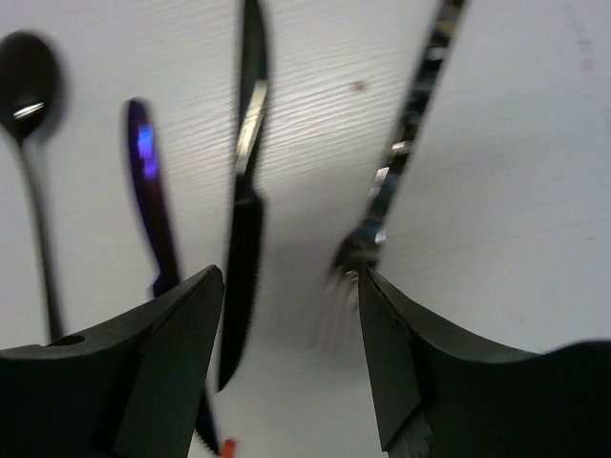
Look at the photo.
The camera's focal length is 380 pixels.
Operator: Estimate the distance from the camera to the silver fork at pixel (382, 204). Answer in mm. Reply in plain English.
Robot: It's about 198 mm away.
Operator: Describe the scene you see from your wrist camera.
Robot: Several pieces of dark, shiny cutlery lie spread out on a pale surface, including a spoon on the left, knives in the middle and a fork to the right. Two black gripper fingers reach in from the bottom of the view. The image is somewhat blurry.
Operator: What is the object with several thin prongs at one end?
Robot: A fork
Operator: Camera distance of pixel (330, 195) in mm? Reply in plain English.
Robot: Looks like 199 mm.
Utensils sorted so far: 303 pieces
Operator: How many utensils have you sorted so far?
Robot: I have sorted 303 pieces so far.
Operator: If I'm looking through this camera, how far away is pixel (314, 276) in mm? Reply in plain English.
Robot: Somewhere near 208 mm.
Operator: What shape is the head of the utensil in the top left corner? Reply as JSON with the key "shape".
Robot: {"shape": "oval"}
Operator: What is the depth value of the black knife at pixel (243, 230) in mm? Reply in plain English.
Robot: Roughly 202 mm.
